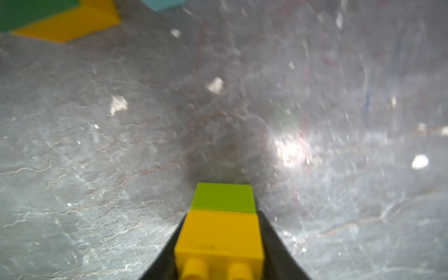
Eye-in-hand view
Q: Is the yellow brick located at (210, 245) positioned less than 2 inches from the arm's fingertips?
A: Yes
